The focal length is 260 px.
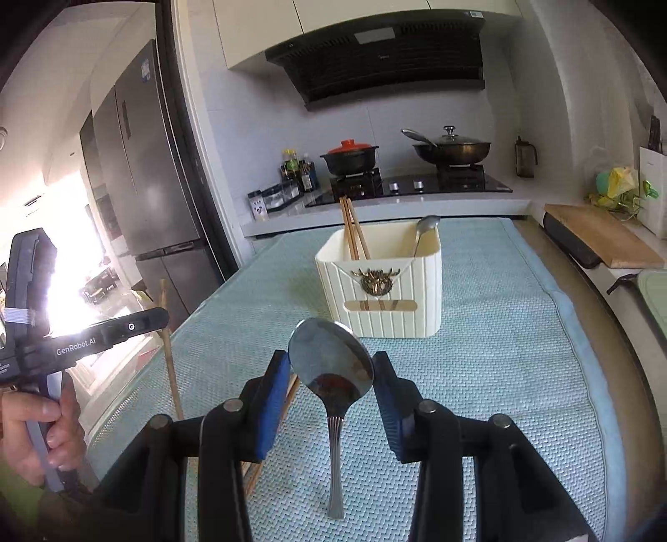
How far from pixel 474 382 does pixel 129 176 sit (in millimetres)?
1560

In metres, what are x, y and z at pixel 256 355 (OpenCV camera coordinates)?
(-0.115, 0.105, 0.385)

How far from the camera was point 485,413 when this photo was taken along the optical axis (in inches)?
8.36

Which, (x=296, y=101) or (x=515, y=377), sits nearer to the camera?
(x=515, y=377)

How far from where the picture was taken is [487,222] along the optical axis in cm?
60.2

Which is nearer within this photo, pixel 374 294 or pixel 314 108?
pixel 374 294

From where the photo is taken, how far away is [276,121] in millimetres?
1136

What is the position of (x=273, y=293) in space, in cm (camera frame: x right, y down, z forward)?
(-11.9, 1.1, 54.0)

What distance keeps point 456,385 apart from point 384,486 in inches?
5.48

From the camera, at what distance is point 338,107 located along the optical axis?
1062 mm

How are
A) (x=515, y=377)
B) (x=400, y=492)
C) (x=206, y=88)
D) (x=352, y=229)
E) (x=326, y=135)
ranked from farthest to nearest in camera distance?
(x=326, y=135) > (x=206, y=88) > (x=352, y=229) > (x=515, y=377) > (x=400, y=492)

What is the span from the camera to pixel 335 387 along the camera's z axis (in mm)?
101

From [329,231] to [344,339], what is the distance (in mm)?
717

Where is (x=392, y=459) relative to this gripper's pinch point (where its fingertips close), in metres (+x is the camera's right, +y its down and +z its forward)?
(0.059, 0.129, 0.074)

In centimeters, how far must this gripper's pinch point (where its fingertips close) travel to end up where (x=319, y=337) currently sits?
2.6

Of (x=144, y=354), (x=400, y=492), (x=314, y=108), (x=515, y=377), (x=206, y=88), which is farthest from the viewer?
(x=144, y=354)

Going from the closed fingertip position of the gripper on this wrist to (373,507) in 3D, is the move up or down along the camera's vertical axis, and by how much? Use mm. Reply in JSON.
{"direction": "down", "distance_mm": 159}

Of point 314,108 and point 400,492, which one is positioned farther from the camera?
point 314,108

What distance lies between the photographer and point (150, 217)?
40.52 inches

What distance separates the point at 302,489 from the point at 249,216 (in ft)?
3.221

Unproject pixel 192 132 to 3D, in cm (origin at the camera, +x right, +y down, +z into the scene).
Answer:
(-48.8, -55.6, 69.4)

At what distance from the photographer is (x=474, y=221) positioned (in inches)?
24.40

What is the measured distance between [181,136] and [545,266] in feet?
3.813

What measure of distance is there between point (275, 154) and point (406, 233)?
3.440ft

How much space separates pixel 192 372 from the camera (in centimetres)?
37.4

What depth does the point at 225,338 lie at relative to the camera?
441 millimetres

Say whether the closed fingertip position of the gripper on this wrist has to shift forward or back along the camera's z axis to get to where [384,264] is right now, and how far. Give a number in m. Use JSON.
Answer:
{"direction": "forward", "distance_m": 0.158}
